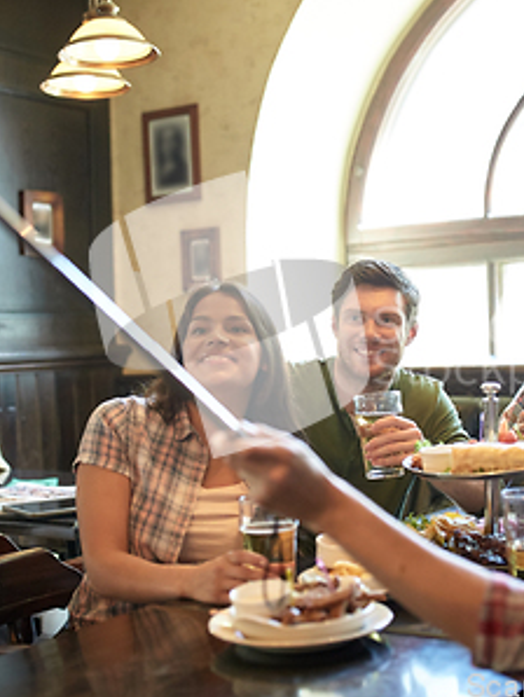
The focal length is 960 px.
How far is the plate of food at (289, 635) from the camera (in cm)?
137.3
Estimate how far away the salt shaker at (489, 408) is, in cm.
217.2
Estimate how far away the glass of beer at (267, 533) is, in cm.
150.9
